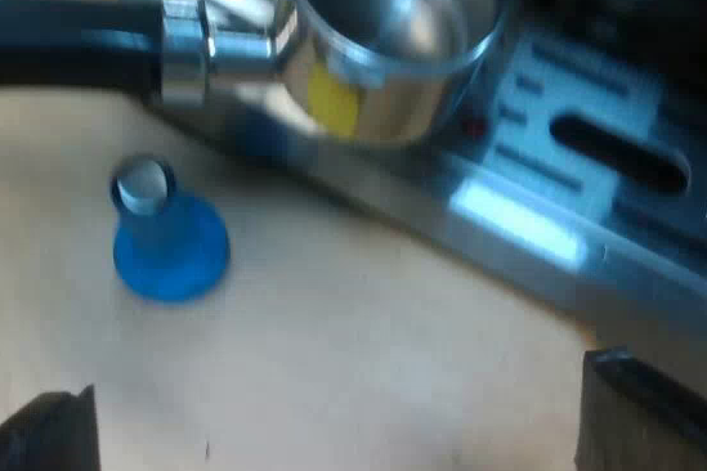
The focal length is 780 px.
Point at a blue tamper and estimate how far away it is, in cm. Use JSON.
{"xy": [169, 238], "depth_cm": 31.4}
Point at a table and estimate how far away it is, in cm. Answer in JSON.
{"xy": [347, 354], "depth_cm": 34.1}
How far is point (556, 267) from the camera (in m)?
0.305
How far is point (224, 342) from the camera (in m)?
0.342
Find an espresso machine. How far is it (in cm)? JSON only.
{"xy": [565, 187], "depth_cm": 30.5}
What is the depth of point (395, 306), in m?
0.348
